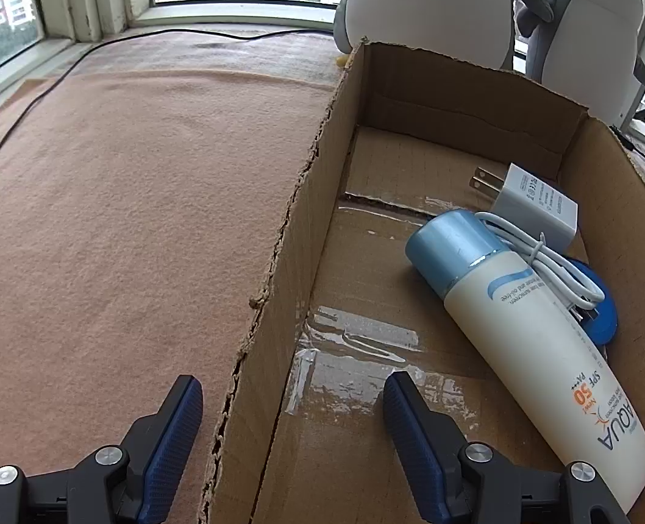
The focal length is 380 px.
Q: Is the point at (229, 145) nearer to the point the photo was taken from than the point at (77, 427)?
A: No.
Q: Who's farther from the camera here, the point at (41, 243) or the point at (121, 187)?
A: The point at (121, 187).
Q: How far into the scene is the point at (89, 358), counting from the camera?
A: 133 mm.
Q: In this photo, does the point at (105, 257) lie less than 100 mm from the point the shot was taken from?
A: No.
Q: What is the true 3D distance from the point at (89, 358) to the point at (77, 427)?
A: 31 mm.
